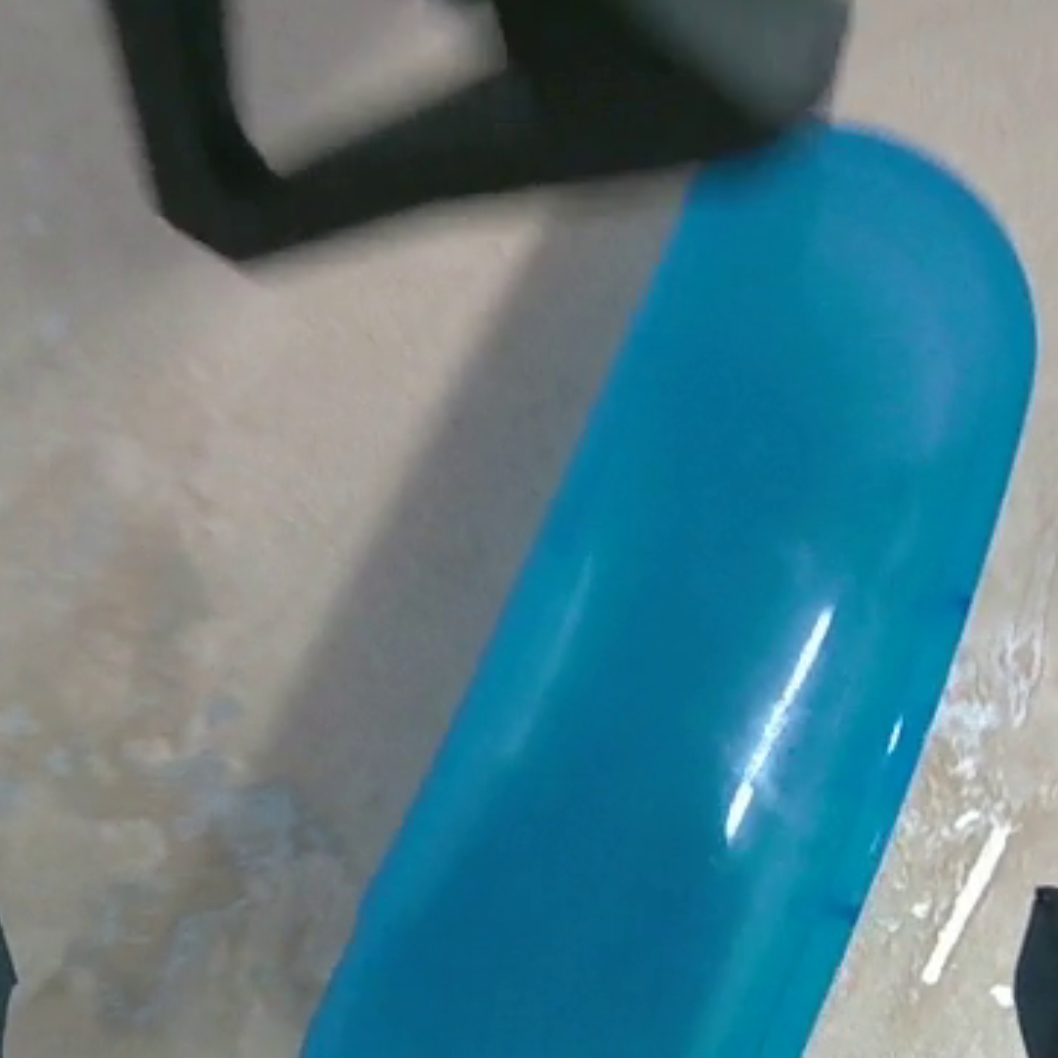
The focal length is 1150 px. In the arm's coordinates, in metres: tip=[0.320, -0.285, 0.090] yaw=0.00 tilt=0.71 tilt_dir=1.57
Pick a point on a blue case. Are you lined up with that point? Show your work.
Blue case: pixel (608, 912)
Where the gripper would land, going straight down: (518, 918)
Gap right in the image ~ 0.012 m
Gap up in the image ~ 0.000 m
Image right, in the arm's axes = (cos(yaw), sin(yaw)) = (cos(0.00), sin(0.00)) = (1.000, 0.000)
Image up, in the arm's axes = (-sin(yaw), cos(yaw)) = (0.000, 1.000)
Move = gap right * image right + gap up * image up = 0.012 * (1.000, 0.000) + 0.000 * (0.000, 1.000) = (0.012, 0.000) m
New position = tip + move = (0.320, -0.285) + (0.012, 0.000) = (0.332, -0.285) m
Length of the move = sqrt(0.012**2 + 0.000**2) = 0.012 m
Lined up (within 0.02 m)? 0.012 < 0.02, so yes
